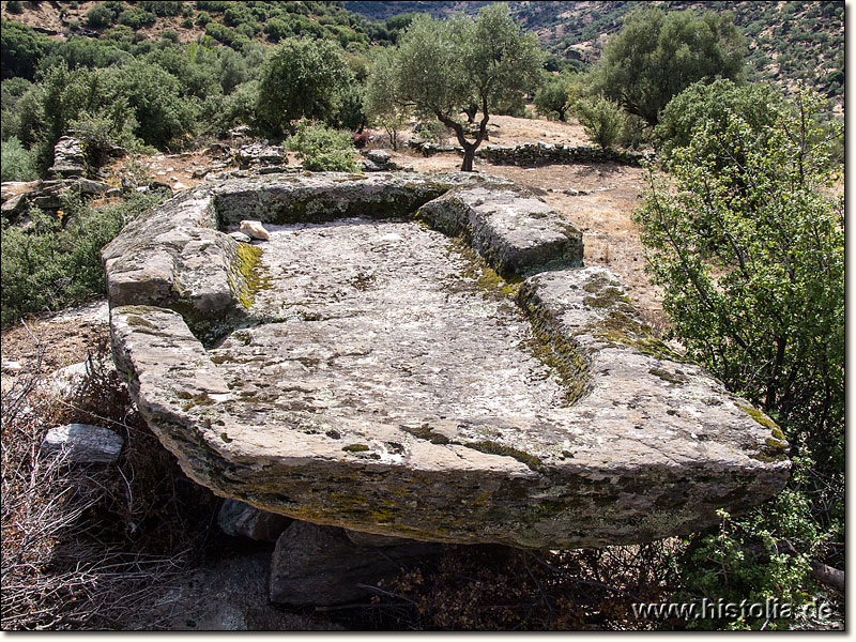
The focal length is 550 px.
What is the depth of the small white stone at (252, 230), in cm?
490.2
